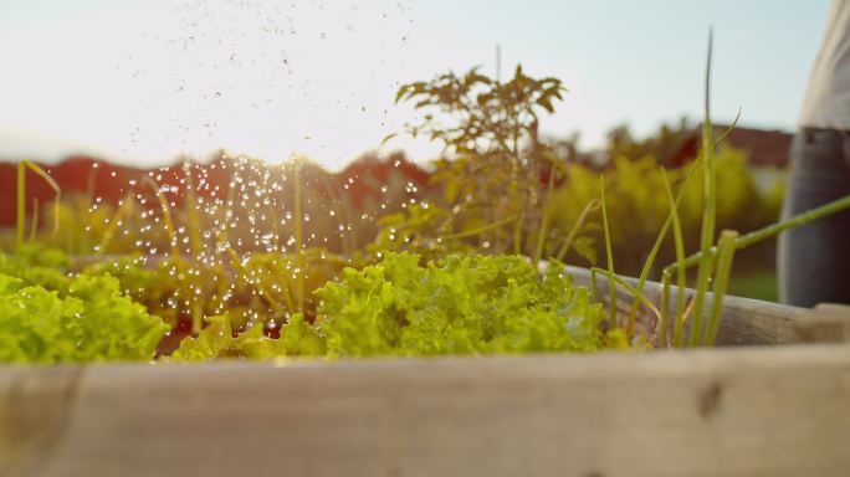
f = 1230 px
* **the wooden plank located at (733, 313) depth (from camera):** 1.55 metres
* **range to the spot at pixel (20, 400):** 1.03 metres
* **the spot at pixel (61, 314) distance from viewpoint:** 1.41 metres
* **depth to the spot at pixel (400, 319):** 1.53 metres
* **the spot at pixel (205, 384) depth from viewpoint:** 1.03 metres
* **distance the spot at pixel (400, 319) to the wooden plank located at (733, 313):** 0.42 metres
